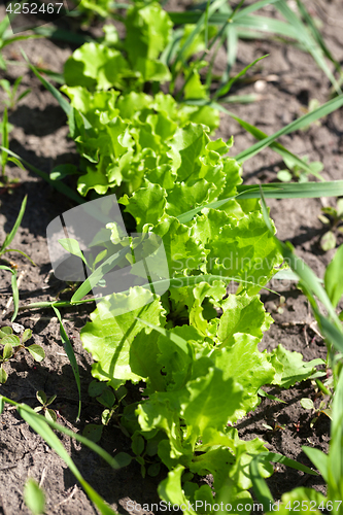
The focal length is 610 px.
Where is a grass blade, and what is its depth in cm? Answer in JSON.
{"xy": [302, 271], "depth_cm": 34.2}
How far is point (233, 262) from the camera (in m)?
0.415
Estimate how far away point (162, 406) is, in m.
0.357
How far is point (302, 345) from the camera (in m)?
0.450
